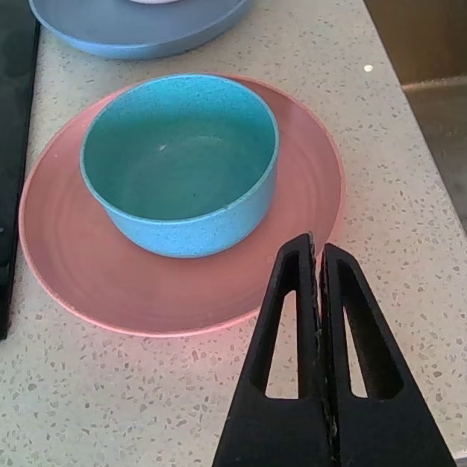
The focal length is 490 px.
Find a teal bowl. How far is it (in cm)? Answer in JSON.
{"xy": [179, 161], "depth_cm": 34.4}
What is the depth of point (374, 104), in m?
0.382
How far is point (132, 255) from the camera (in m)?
0.319
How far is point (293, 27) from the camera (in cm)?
43.5
